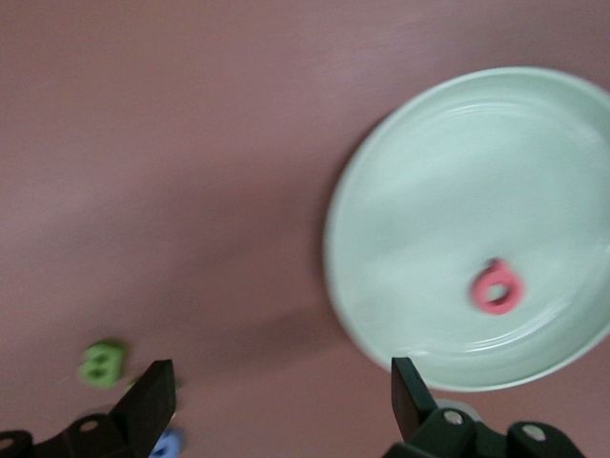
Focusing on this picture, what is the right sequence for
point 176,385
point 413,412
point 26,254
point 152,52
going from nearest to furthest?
point 413,412 < point 152,52 < point 26,254 < point 176,385

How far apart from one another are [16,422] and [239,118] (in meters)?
0.277

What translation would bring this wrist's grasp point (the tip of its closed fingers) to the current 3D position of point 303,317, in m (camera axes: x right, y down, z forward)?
(0.008, 0.000, 0.091)

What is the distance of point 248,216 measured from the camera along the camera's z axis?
23.7 cm

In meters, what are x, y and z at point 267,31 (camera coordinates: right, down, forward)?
(-0.023, -0.115, 0.212)

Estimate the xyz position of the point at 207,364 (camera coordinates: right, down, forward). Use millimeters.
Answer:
(-71, 95, 263)

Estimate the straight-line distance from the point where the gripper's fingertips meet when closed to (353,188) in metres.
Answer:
0.105

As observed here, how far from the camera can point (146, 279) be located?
0.246 meters

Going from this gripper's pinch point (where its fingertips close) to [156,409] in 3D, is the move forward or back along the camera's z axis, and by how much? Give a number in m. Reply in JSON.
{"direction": "back", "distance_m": 0.032}

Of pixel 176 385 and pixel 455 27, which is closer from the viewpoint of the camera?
pixel 455 27

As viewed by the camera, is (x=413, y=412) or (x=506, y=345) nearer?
(x=413, y=412)

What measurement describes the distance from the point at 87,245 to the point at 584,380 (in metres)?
0.368

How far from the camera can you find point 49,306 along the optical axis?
25.0 centimetres

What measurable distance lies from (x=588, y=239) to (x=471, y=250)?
7.6cm

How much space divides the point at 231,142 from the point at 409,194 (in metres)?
0.115

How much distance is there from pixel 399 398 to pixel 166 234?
17.4 centimetres

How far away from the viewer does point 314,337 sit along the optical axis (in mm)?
259

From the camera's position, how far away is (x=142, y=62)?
0.215 metres

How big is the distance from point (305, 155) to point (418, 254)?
9.8 centimetres

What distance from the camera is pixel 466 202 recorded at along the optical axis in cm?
23.5

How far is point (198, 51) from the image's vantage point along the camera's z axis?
214 mm

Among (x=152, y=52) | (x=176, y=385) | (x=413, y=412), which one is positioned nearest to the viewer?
(x=413, y=412)

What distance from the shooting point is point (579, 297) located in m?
0.245

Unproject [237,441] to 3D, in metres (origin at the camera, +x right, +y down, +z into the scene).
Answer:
(-0.053, 0.161, 0.280)

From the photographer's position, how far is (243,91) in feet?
0.720

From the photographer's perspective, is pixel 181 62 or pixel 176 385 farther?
pixel 176 385

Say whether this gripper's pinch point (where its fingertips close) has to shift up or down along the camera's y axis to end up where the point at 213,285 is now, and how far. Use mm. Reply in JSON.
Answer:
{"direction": "up", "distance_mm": 23}
